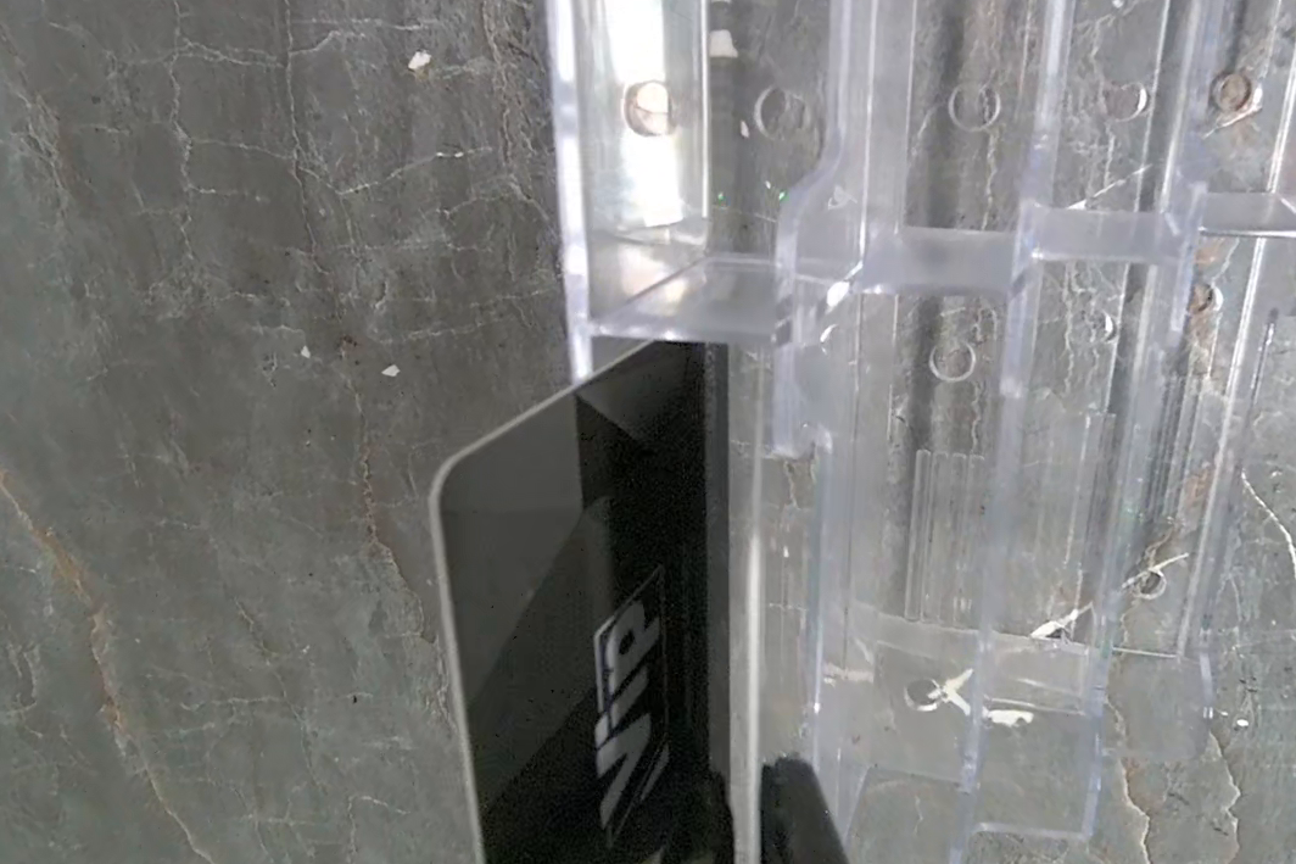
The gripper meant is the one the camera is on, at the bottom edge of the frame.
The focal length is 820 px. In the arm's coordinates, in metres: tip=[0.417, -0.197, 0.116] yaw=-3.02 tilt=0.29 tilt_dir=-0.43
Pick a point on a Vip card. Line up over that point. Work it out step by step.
Vip card: pixel (580, 620)
Where the gripper would land: (849, 446)
Gap right in the picture ~ -0.017 m
Gap up in the picture ~ 0.024 m (as if seen from straight overhead; perspective puts the point's pixel below the landing spot)
Picture right, in the arm's axes = (cos(yaw), sin(yaw)) = (cos(-3.02), sin(-3.02)) = (-0.993, -0.121)
Picture up, in the arm's axes = (-sin(yaw), cos(yaw)) = (0.121, -0.993)
Move = gap right * picture right + gap up * picture up = -0.017 * (-0.993, -0.121) + 0.024 * (0.121, -0.993) = (0.020, -0.022) m
New position = tip + move = (0.417, -0.197) + (0.020, -0.022) = (0.437, -0.219) m
Distance to move = sqrt(0.020**2 + (-0.022)**2) = 0.030 m
Lined up already (within 0.02 m)? 0.030 >= 0.02, so no
